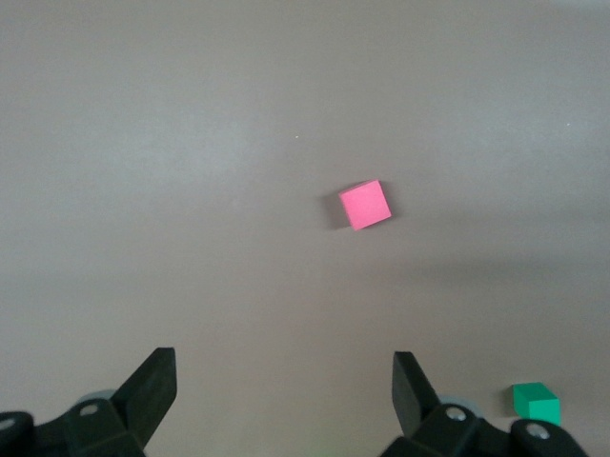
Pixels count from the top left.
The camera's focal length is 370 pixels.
What's the z-distance of the green cube near <535, 402> from the camera?
a. 1.188 meters
b. 0.605 meters
c. 0.848 meters
d. 0.432 meters
b
Can I get the width of the pink cube near <365, 204>?
a. 0.098 meters
b. 0.062 meters
b
Could you estimate how far the pink cube near <365, 204> is from the camera?
a. 0.382 meters
b. 0.552 meters
c. 0.264 meters
d. 0.797 meters
b
